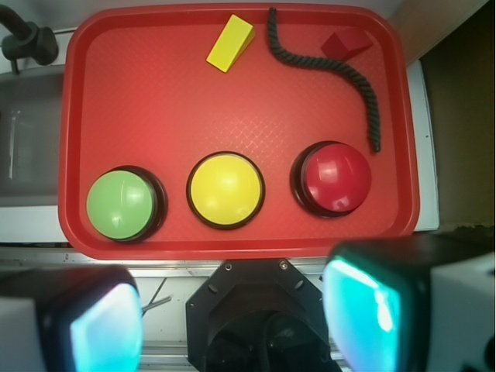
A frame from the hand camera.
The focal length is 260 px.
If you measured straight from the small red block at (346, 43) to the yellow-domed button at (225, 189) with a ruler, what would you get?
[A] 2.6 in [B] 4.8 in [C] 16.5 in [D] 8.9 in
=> [D]
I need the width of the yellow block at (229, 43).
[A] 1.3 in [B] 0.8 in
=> [A]
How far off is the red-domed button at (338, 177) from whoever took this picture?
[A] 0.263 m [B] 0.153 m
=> [A]
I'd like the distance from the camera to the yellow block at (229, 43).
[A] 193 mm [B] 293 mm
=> [B]
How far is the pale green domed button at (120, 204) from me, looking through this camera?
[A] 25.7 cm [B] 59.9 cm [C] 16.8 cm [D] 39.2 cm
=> [A]
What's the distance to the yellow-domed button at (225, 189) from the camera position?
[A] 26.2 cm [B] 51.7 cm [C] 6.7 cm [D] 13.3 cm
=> [A]
